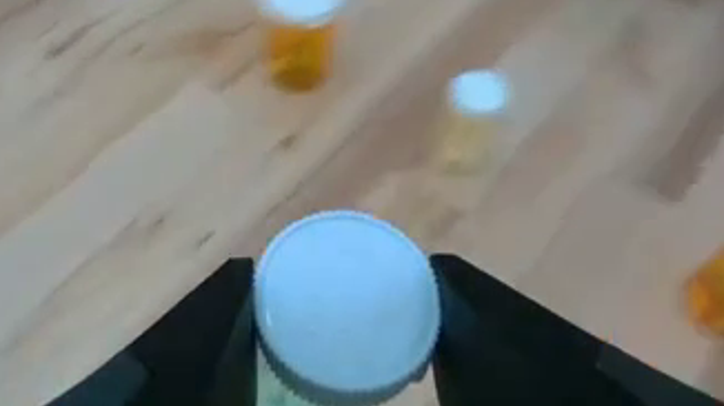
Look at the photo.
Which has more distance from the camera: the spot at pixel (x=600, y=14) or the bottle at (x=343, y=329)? spot at pixel (x=600, y=14)
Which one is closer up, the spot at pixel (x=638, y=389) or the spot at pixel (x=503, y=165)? spot at pixel (x=638, y=389)
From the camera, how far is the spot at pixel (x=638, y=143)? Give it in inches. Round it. 17
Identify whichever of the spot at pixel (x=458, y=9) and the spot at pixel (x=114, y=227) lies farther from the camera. spot at pixel (x=458, y=9)
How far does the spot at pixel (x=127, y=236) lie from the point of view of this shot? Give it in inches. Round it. 15
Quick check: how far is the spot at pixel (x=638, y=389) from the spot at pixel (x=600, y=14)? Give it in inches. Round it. 19
